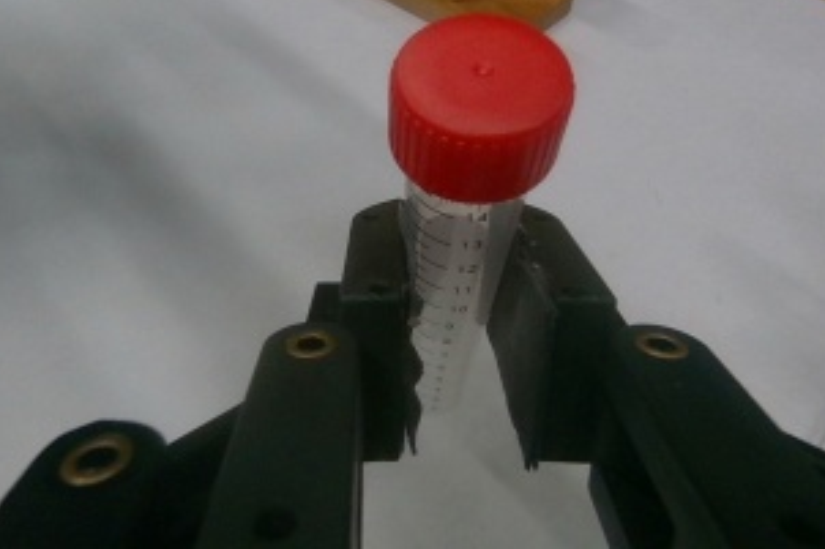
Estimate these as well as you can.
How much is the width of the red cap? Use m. Around 0.018 m, I'd say.
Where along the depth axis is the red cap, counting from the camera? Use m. Close to 0.062 m.
